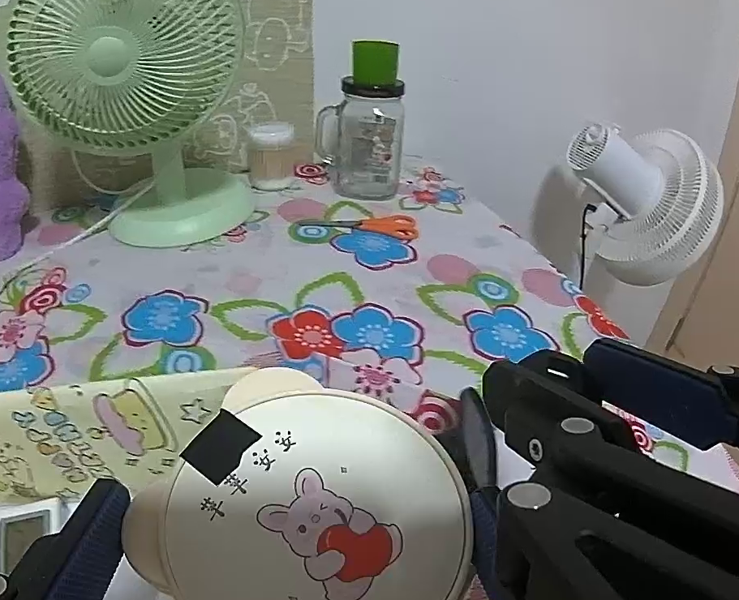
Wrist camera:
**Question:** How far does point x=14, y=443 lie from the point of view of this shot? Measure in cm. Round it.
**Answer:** approximately 20 cm

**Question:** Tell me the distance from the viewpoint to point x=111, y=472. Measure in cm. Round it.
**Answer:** approximately 23 cm

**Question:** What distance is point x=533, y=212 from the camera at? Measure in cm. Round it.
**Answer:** approximately 93 cm

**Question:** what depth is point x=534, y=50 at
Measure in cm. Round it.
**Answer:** approximately 73 cm

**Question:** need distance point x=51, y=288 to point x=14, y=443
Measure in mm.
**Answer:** approximately 275 mm

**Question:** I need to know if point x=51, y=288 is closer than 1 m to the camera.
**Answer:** yep

